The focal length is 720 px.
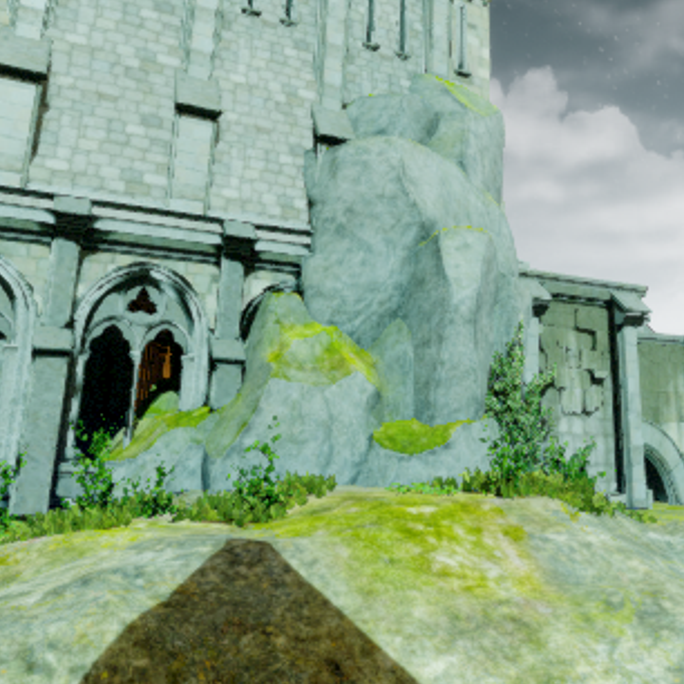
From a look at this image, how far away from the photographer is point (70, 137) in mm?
14910

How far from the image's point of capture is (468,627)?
8095 millimetres

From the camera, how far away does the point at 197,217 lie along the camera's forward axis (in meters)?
15.3

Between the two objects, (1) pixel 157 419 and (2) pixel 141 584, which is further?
(1) pixel 157 419

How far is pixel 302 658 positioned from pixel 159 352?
46.1 ft

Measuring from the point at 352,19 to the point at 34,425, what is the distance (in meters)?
12.1

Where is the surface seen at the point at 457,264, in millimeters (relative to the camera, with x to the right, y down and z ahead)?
(2465, -1691, 14796)

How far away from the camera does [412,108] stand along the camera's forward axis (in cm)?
1702

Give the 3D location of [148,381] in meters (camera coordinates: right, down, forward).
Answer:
(-5.12, 0.86, 20.76)

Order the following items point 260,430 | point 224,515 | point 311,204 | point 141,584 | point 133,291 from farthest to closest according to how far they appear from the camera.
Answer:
1. point 311,204
2. point 133,291
3. point 260,430
4. point 224,515
5. point 141,584

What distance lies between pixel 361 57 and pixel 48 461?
11727 millimetres

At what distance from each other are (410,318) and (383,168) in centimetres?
341

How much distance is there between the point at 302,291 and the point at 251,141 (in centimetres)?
368

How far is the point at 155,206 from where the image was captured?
594 inches

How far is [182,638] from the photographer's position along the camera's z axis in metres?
7.54

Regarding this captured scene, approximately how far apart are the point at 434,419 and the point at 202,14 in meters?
10.6

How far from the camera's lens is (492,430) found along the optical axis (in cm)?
1494

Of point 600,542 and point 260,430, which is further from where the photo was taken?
point 260,430

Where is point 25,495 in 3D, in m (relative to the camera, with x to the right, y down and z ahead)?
(-5.34, 2.48, 13.76)

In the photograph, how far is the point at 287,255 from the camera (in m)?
16.2

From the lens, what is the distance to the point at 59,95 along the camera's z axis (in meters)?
15.0

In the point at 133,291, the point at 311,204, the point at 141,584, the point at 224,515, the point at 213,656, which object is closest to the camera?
the point at 213,656

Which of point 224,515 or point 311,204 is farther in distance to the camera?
point 311,204
